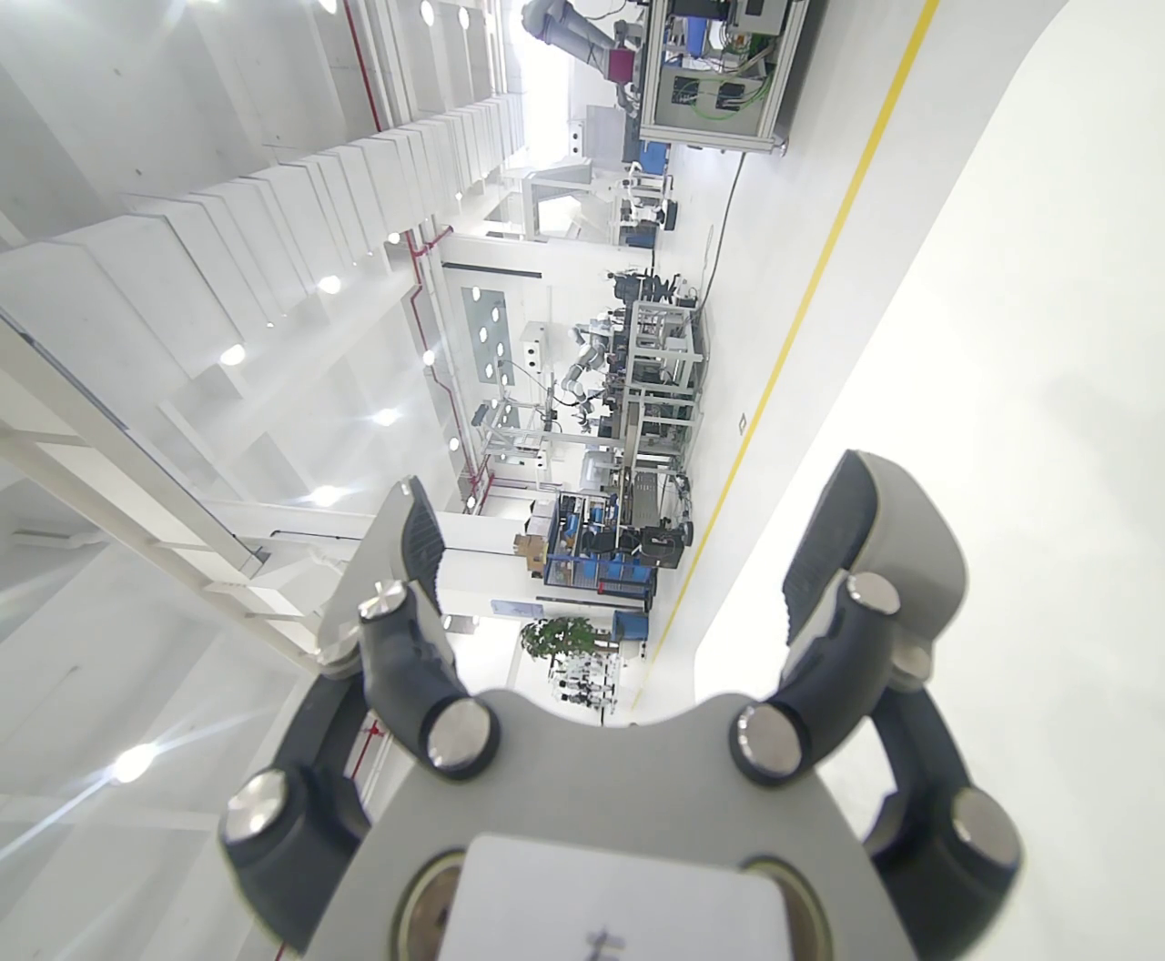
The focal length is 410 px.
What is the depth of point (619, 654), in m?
5.795
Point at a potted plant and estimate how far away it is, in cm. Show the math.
Pixel: (552, 635)
Edges: (521, 641), (601, 630)
Apparent size = √((601 - 521)² + (641 - 630)²) = 81 px
Actual size ≈ 116.3 cm
Depth = focal length · actual size / apparent size = 410 · 116.3 / 81 = 588.7 cm
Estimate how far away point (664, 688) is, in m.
4.347
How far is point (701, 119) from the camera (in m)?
2.570
